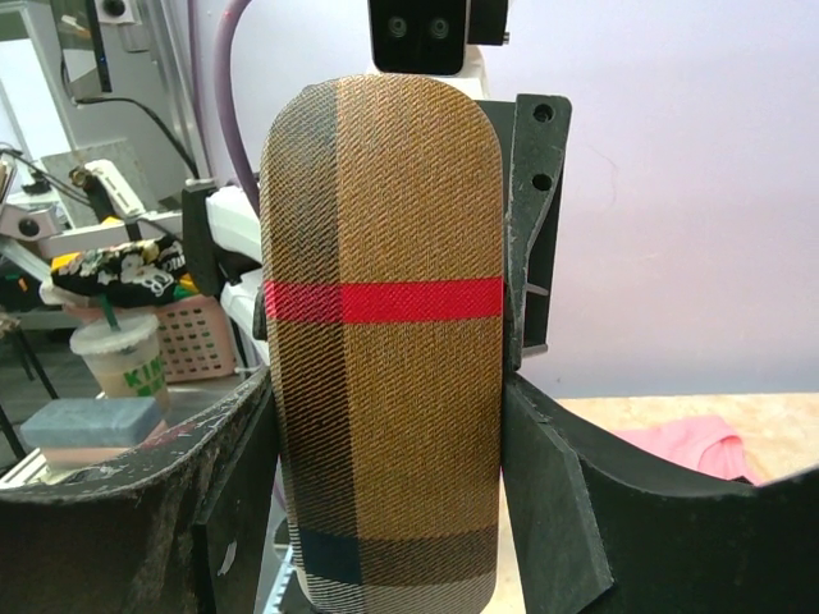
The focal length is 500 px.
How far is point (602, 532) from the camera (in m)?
0.07
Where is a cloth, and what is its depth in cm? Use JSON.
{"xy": [704, 444], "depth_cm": 59.9}
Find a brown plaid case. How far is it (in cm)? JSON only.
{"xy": [381, 175], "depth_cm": 11.4}
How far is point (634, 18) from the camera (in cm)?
59.1
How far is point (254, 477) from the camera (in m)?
0.11
